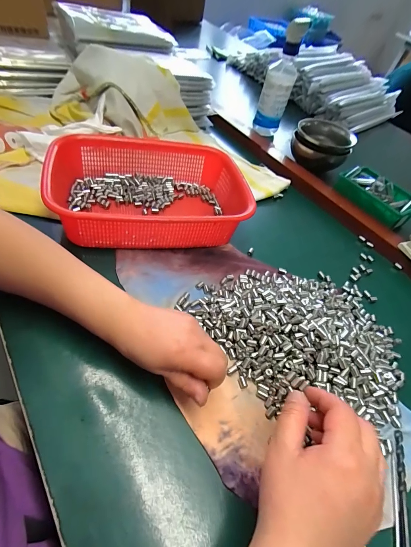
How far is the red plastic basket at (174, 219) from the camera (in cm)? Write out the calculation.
Edge pixels: (40, 189), (255, 200)
Real size ~ 33.4 cm
Size in the image = sqrt((255 - 40)**2 + (200 - 189)**2) = 215 px
Focal length ~ 290 px
Depth = focal length * real size / size in the image = 290 * 33.4 / 215 = 45.1 cm
